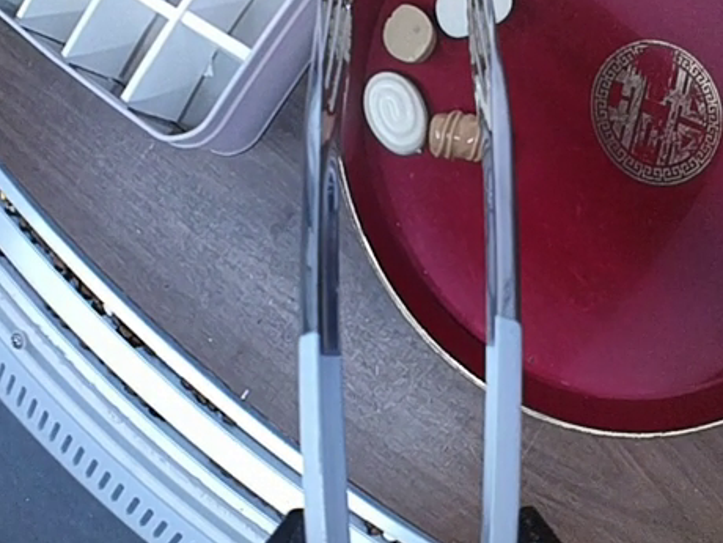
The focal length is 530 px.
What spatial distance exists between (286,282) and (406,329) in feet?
0.20

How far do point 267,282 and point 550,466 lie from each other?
17.1cm

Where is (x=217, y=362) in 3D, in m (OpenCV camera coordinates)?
(-0.075, 0.048, 0.270)

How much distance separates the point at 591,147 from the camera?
22.3cm

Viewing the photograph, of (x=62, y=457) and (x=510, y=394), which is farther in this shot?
(x=62, y=457)

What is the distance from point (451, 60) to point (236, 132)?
0.333ft

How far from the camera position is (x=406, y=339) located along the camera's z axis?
0.828 ft

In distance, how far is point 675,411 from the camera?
22.1 centimetres

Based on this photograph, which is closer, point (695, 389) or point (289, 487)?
point (695, 389)

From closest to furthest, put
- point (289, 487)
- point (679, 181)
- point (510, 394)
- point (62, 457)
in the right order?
1. point (510, 394)
2. point (679, 181)
3. point (289, 487)
4. point (62, 457)

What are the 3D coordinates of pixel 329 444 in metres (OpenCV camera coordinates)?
(-0.005, 0.026, 0.079)

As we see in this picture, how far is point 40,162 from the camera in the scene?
274 millimetres

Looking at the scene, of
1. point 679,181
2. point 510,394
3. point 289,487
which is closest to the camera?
point 510,394

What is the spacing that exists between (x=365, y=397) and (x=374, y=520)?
73mm

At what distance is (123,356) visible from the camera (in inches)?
10.99

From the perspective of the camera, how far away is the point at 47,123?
27.0 cm

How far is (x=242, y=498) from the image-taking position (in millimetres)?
280

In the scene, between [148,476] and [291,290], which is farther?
[148,476]

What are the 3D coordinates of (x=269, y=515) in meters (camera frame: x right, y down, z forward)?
(-0.054, 0.138, 0.280)

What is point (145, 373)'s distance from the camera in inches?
10.95

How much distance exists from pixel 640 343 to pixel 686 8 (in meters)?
0.17

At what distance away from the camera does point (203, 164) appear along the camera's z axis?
257 millimetres

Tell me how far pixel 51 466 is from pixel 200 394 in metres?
0.13
